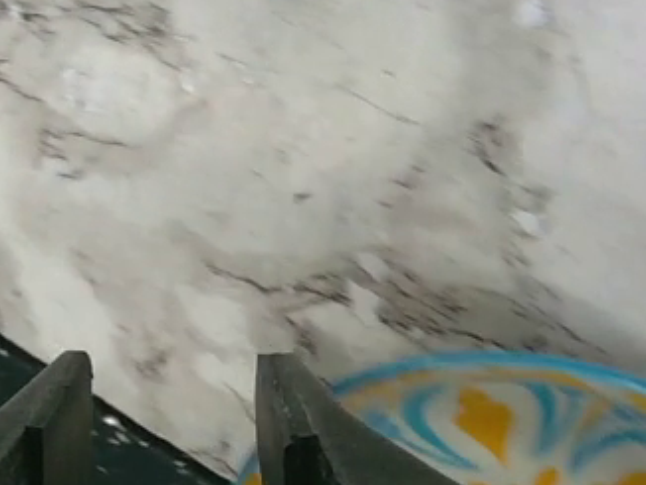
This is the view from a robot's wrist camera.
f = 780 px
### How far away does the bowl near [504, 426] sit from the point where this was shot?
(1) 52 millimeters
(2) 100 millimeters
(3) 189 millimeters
3

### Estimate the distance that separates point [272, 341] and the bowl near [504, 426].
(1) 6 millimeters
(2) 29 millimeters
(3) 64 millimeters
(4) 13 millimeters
3

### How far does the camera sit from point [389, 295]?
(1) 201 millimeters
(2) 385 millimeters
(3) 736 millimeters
1

